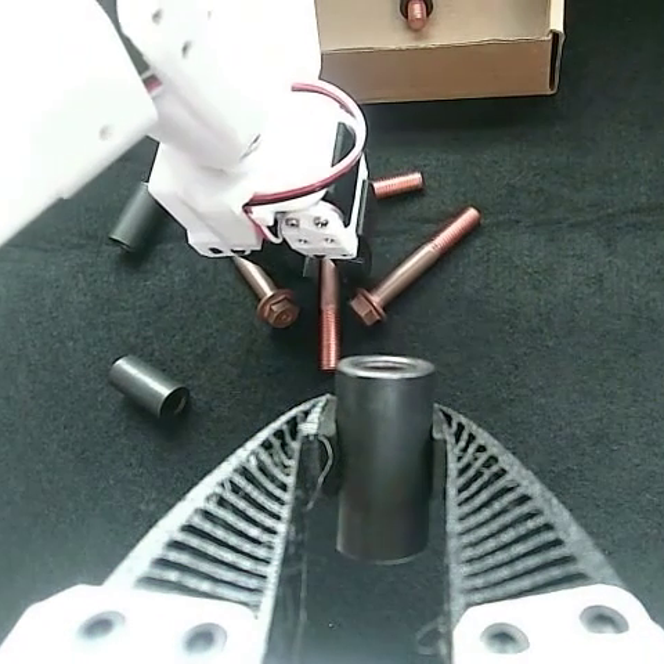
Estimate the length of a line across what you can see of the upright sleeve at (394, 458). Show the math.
True size ≈ 1.8 cm
Endpoints: (339, 458), (432, 458)
Size in pixels = 432 − 339 = 93 px
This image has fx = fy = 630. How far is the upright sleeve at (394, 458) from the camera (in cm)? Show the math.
Distance = focal length × true size ÷ size in pixels = 630 × 1.8 ÷ 93 = 12.2 cm
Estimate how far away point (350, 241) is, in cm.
23.7
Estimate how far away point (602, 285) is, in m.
0.285
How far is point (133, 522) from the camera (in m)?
0.294
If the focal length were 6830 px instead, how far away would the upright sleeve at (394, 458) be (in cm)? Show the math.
Distance = focal length × true size ÷ size in pixels = 6830 × 1.8 ÷ 93 = 132.2 cm
